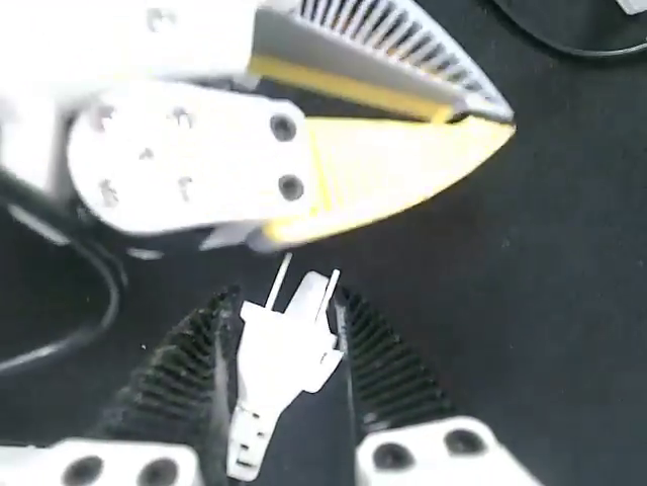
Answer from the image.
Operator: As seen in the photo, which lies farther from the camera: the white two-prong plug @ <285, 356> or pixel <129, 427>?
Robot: The white two-prong plug @ <285, 356> is more distant.
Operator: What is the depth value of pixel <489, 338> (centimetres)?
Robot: Somewhere near 24.5 centimetres.
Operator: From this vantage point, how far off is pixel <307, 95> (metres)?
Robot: I'd say 0.200 metres.
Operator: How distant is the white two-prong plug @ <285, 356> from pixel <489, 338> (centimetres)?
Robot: Roughly 16.4 centimetres.
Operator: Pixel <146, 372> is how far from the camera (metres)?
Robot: It's roughly 0.091 metres from the lens.
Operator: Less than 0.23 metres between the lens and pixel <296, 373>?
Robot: yes
